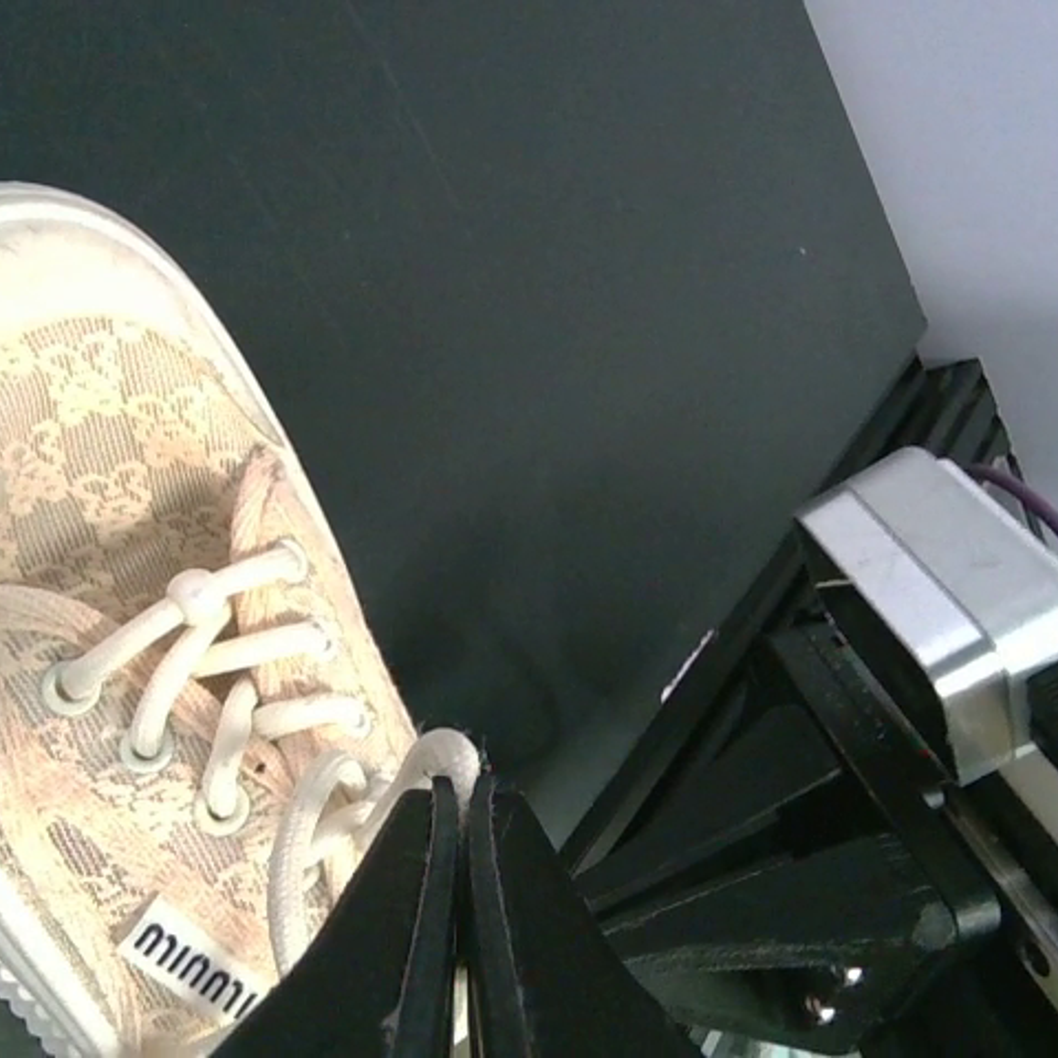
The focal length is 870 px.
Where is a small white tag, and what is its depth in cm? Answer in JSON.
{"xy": [170, 948], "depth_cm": 13.6}
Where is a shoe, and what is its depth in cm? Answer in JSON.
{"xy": [62, 640], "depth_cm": 13.8}
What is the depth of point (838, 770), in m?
0.17
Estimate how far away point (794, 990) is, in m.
0.18
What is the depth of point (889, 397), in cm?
47.7
